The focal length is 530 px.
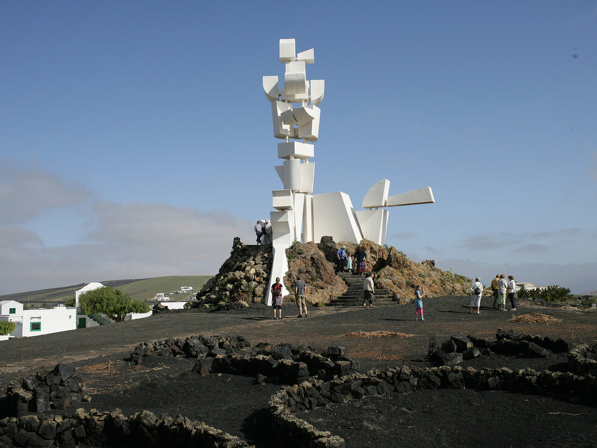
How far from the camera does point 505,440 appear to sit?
586 cm

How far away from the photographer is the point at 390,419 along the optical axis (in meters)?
6.69

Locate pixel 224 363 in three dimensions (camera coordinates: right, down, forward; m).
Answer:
(-1.43, 2.70, 10.22)

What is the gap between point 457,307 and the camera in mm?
19572

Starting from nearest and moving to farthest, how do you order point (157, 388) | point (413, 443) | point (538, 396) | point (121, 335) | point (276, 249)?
point (413, 443)
point (538, 396)
point (157, 388)
point (121, 335)
point (276, 249)

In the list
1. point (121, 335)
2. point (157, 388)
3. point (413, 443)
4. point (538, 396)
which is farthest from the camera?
point (121, 335)

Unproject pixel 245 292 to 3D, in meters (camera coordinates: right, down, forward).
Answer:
(-2.39, 3.08, 23.73)

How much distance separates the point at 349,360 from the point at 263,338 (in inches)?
203

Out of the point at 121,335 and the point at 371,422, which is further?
the point at 121,335

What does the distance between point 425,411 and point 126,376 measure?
221 inches

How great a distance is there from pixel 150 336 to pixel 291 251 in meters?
10.8

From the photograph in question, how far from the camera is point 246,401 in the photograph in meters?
8.00

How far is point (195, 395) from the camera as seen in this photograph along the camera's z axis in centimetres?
851

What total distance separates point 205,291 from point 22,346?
1328cm

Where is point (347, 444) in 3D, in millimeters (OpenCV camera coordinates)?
(551, 2442, 5825)

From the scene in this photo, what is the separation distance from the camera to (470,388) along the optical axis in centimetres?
803

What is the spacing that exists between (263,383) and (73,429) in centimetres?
335

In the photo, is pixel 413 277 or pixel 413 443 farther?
pixel 413 277

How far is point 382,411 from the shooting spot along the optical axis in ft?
23.1

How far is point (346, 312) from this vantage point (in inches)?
761

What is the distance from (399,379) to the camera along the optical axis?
8084mm

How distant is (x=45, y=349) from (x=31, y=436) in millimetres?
7894

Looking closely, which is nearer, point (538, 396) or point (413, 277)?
point (538, 396)
